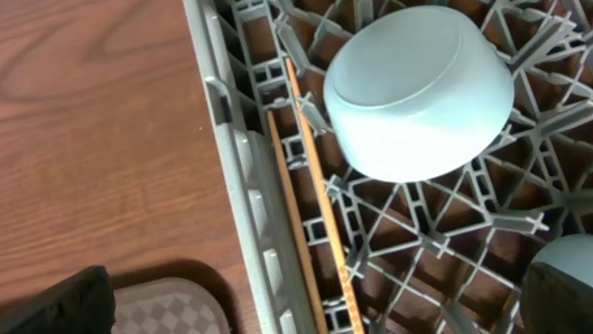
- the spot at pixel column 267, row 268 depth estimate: 10 inches
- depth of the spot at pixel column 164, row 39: 15 inches
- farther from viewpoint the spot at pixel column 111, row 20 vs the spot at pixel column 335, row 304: the spot at pixel column 111, row 20
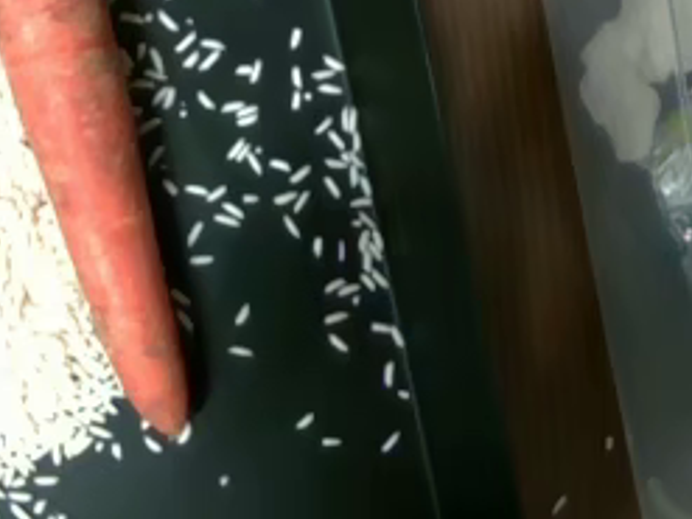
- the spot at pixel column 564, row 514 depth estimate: 11 inches
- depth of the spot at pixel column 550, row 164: 11 inches
